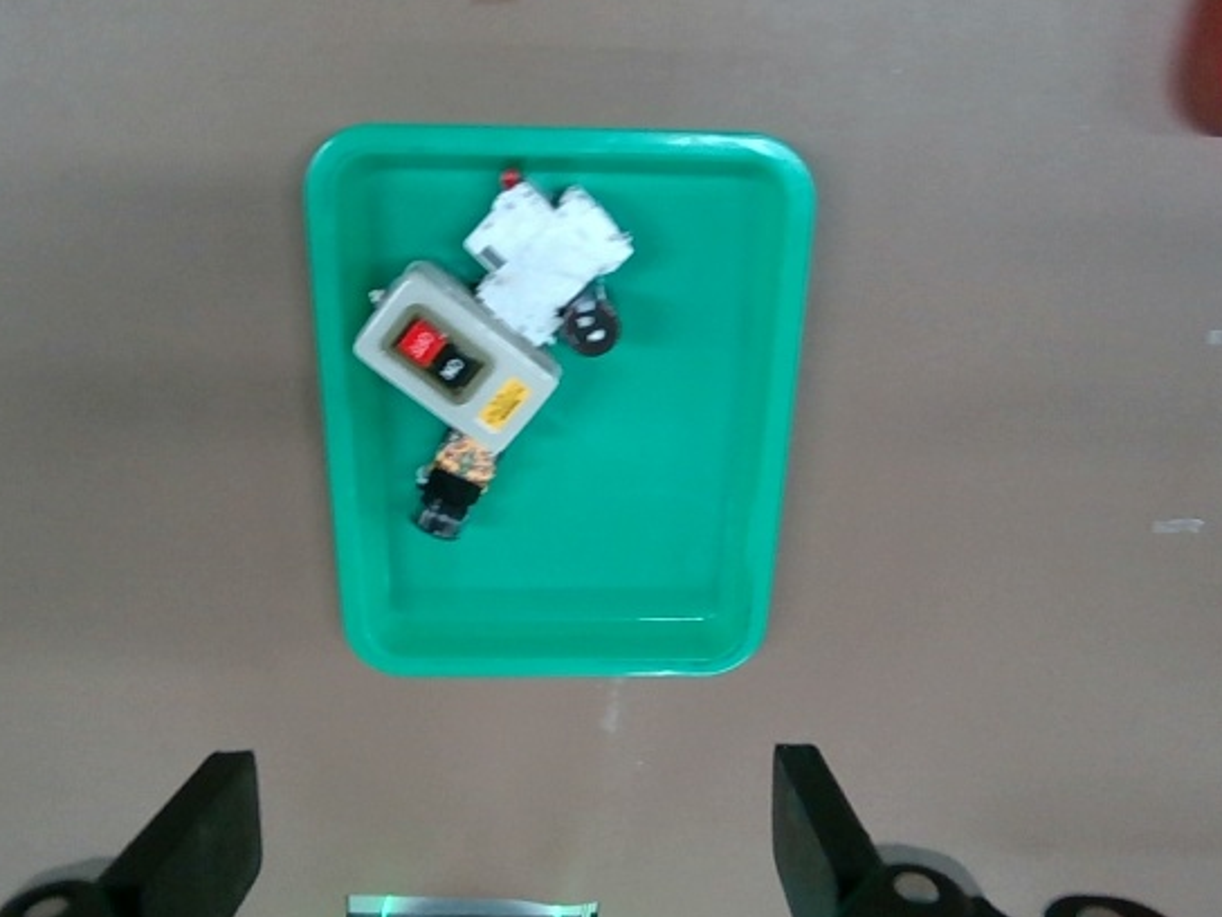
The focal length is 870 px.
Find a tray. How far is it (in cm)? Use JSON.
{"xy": [616, 549], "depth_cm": 55.6}
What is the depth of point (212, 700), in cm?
59.3
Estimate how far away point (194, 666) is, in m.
0.58
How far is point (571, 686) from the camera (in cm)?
59.7
